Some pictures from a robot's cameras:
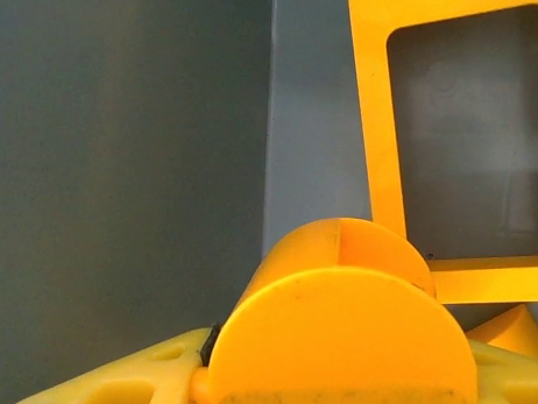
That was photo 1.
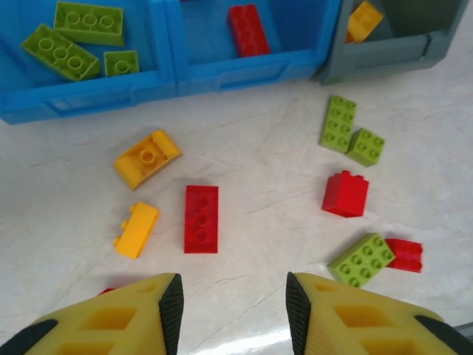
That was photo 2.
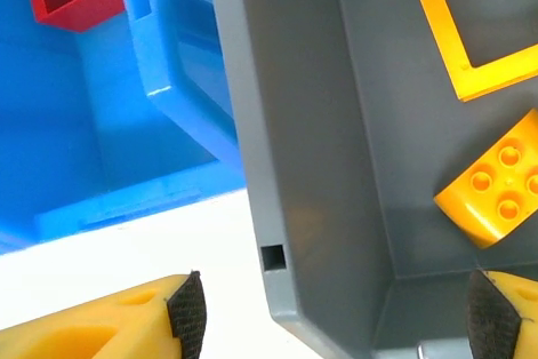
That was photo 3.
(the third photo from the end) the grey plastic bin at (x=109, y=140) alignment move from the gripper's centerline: left: 47 mm and up: 39 mm
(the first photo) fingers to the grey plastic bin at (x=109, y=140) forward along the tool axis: 22 mm
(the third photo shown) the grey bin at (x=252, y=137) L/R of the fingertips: left
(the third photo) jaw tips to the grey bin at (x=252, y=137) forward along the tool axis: 47 mm
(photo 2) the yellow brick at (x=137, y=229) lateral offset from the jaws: left: 84 mm
